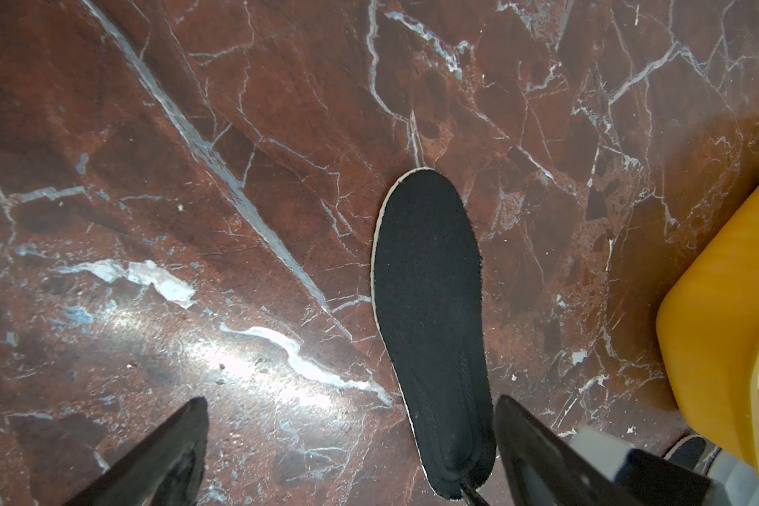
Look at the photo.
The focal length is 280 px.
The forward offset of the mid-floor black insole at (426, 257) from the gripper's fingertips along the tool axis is 9.7 cm.
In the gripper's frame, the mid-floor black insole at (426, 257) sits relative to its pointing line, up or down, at 0.3 cm up.
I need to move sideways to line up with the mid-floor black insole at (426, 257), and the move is 4.6 cm to the right.
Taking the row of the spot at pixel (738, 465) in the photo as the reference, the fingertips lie above it.
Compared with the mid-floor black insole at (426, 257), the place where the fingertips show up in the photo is lower.
